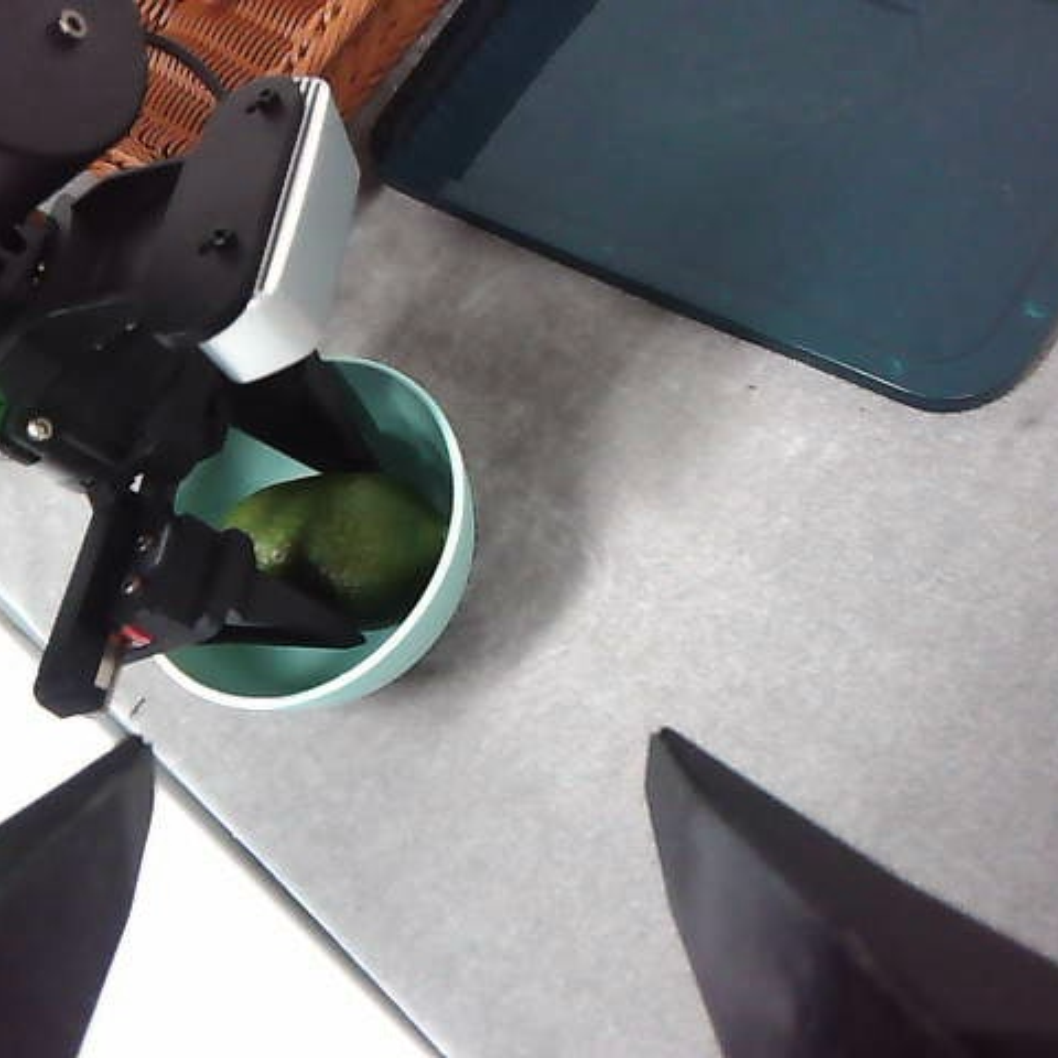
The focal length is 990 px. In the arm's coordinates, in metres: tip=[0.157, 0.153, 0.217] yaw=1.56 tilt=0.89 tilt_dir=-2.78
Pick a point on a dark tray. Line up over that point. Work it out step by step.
Dark tray: pixel (776, 177)
Going straight down, the gripper lands at: (673, 899)
Error right in the picture ≈ 0.062 m
Error up in the picture ≈ 0.236 m
Picture right, in the arm's axes = (cos(yaw), sin(yaw)) = (cos(1.56), sin(1.56)) = (0.011, 1.000)
Picture up, in the arm's axes = (-sin(yaw), cos(yaw)) = (-1.000, 0.011)
Move = error right × picture right + error up × picture up = 0.062 × (0.011, 1.000) + 0.236 × (-1.000, 0.011) = (-0.235, 0.065) m
Target = tip + move = (0.157, 0.153) + (-0.235, 0.065) = (-0.078, 0.218) m
Length of the move = √((-0.235)² + 0.065²) = 0.244 m
Lined up before moving (within 0.02 m)? 0.244 ≥ 0.02, so no
